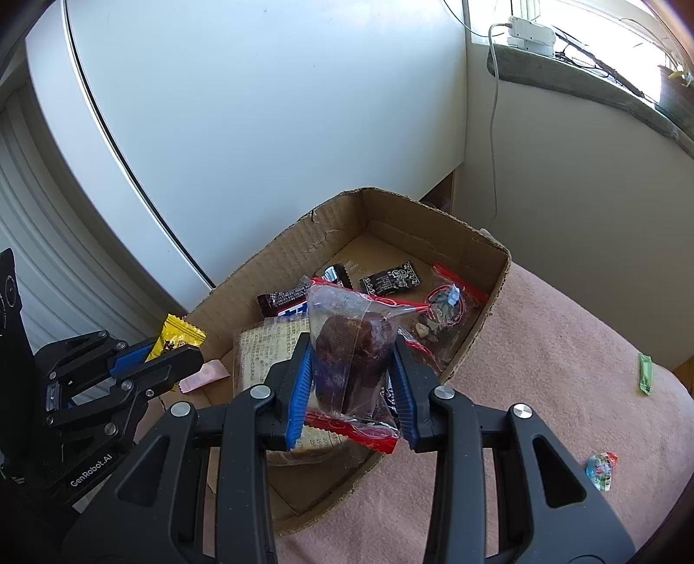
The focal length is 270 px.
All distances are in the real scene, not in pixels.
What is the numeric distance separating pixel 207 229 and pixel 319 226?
11.4cm

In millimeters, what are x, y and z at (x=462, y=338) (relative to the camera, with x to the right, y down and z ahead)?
(86, 49, 186)

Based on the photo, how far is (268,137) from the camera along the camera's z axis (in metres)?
0.24

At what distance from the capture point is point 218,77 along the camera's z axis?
165 millimetres

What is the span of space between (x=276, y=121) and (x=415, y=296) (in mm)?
220

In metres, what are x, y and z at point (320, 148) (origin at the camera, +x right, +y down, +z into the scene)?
(-0.033, -0.150, 0.292)

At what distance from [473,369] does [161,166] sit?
30.8cm

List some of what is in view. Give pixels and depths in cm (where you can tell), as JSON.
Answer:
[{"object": "clear snack bag", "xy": [348, 346]}, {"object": "cardboard box", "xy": [277, 260], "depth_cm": 23.3}]

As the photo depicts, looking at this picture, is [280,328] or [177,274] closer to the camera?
[280,328]

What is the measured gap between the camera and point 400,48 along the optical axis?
0.913 ft

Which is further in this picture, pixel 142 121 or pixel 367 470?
pixel 142 121

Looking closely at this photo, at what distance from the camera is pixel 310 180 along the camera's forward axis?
30.7 cm

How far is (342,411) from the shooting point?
4.04 inches

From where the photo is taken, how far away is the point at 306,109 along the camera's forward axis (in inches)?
9.84

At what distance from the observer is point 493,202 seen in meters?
0.59

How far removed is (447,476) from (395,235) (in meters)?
0.24

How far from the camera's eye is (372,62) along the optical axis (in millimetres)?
266

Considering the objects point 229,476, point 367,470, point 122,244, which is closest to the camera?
point 229,476
